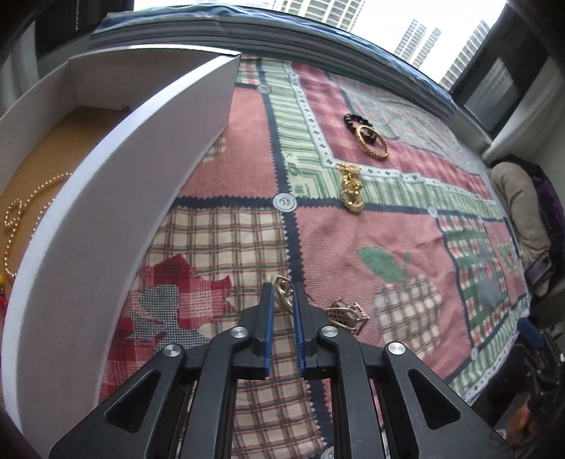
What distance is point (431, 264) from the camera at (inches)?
9.1 in or so.

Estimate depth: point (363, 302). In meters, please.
0.184 m.

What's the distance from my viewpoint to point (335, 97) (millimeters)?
The depth is 366 mm.

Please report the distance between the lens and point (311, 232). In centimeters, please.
Roughly 20.1 cm from the viewpoint.

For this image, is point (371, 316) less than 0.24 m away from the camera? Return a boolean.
true

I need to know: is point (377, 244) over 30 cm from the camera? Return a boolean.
false

